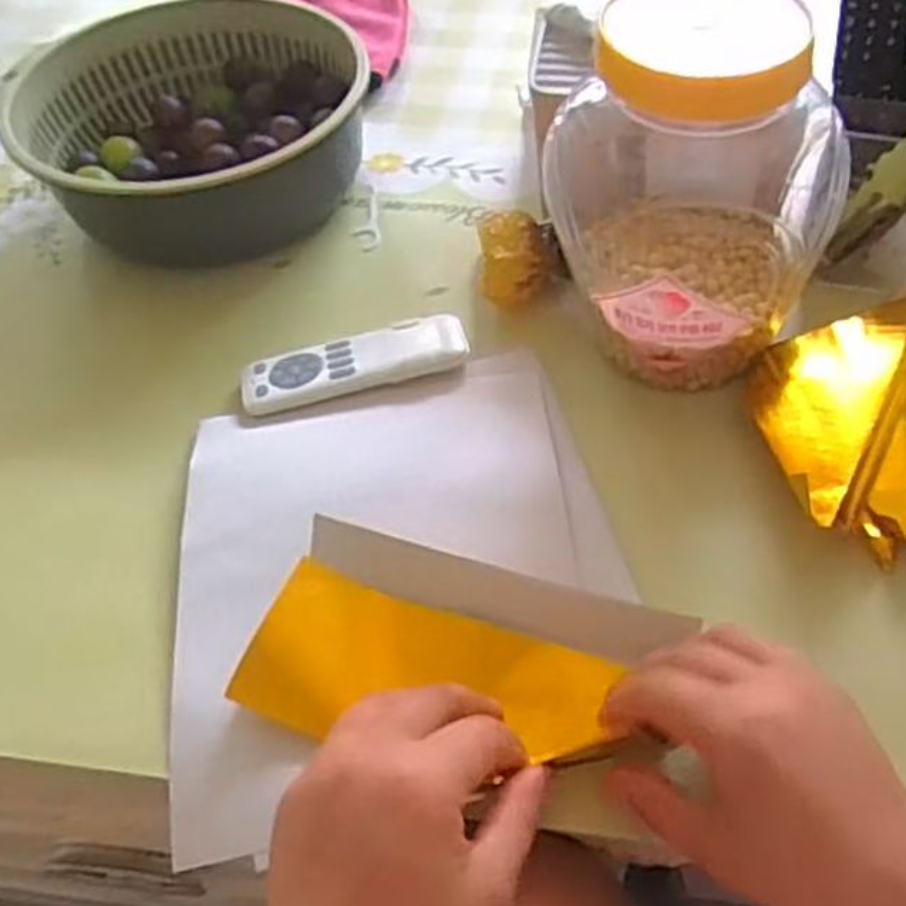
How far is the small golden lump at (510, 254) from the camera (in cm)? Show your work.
Opposite edges: (513, 209), (513, 309)
Actual size ≈ 6.2 cm
Size in the image = 309 - 209 = 100 px
Focal length ≈ 960 px
Distance = focal length * actual size / size in the image = 960 * 6.2 / 100 = 59.5 cm
